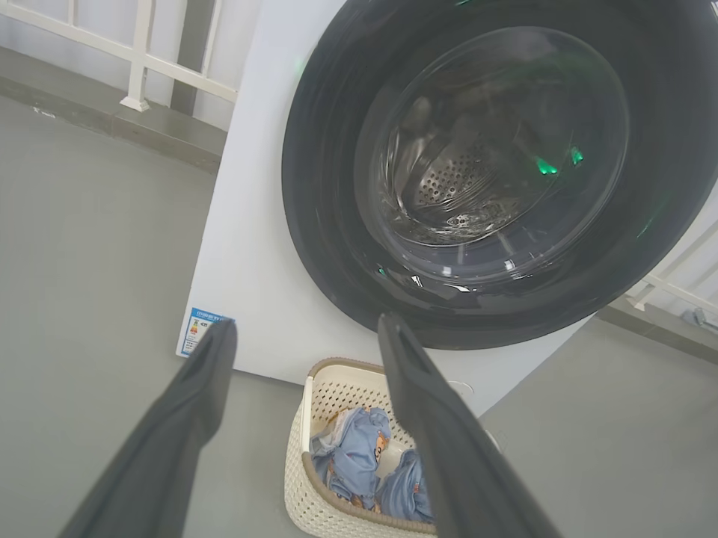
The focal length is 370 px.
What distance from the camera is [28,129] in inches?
36.95

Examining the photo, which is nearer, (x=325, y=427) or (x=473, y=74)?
(x=473, y=74)

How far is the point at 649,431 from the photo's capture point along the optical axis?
114.2 cm

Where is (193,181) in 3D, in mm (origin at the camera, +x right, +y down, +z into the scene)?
(-515, -274, 1107)

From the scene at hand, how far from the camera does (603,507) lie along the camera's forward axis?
797 mm

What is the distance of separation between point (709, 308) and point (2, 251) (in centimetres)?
280.2

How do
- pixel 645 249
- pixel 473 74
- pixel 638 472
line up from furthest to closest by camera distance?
pixel 638 472, pixel 645 249, pixel 473 74

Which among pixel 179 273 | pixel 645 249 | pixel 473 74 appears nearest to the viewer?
pixel 473 74

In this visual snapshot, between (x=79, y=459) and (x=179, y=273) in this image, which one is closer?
(x=79, y=459)

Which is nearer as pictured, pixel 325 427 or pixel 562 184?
pixel 562 184

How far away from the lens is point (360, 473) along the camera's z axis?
0.494 meters

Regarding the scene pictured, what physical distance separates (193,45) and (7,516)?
1265 mm

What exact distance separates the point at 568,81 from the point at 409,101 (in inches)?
6.77

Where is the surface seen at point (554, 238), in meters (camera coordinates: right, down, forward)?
(0.268, -0.041, 0.537)

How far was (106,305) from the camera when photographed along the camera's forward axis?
61.0 centimetres

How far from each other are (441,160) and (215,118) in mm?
1101

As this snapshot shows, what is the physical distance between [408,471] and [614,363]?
124.4cm

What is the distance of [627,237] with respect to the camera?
493mm

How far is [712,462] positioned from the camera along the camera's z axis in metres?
1.168

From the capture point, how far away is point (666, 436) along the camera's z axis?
3.841 feet

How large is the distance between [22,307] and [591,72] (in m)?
0.846

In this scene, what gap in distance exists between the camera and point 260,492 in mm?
493

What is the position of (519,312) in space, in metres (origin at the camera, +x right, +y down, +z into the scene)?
(0.225, 0.063, 0.542)
